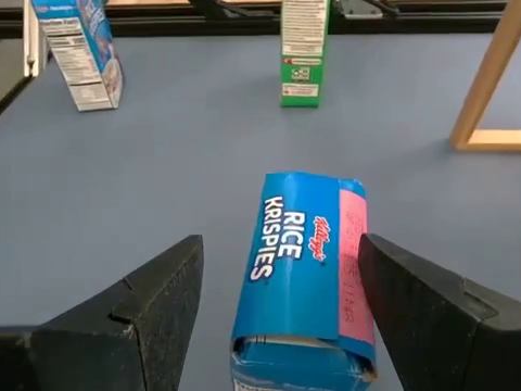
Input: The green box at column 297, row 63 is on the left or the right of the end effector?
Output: right
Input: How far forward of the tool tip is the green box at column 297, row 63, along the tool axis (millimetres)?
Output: 260 millimeters
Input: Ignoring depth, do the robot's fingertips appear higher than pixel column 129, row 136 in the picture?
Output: no
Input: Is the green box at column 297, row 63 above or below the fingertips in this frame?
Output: above
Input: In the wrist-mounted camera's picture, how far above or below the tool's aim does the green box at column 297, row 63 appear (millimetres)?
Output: 53 millimeters up
